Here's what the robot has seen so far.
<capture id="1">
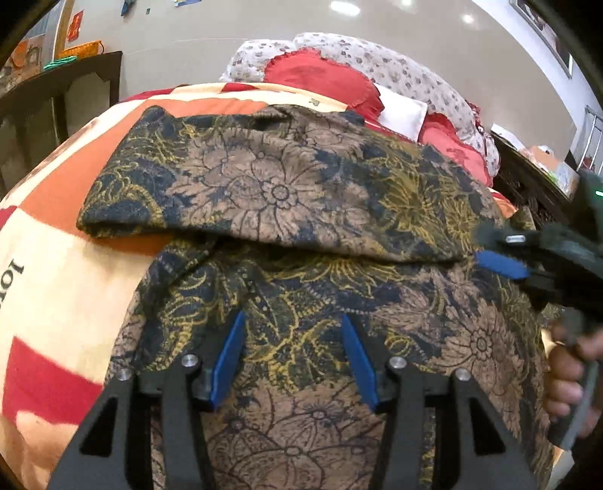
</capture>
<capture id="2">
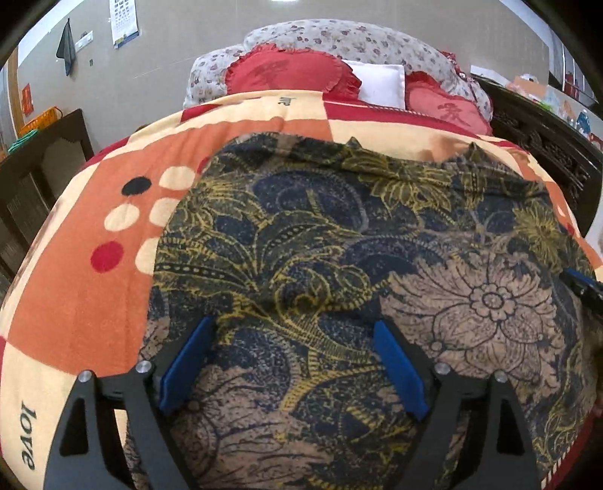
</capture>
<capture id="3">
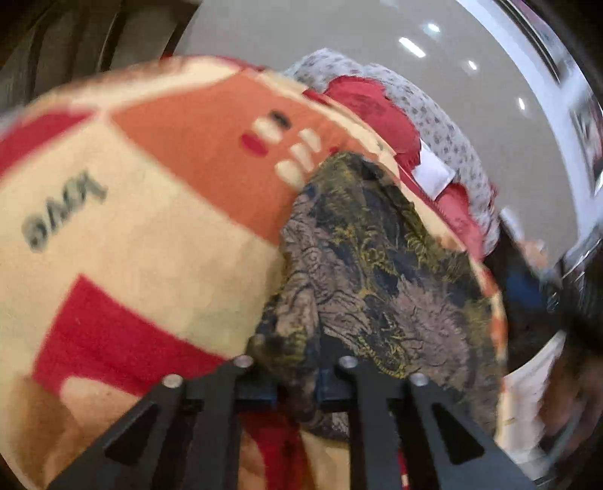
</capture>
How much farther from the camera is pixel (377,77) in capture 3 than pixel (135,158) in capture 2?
48.1 centimeters.
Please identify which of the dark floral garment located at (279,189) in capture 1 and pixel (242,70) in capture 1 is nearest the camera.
The dark floral garment located at (279,189) in capture 1.
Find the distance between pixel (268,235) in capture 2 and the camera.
~13.2 centimeters.
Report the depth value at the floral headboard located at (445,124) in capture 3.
~72.6 centimeters.
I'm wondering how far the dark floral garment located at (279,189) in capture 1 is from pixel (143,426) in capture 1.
~15.9 centimeters.
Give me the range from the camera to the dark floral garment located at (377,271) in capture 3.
~19.7 centimeters.
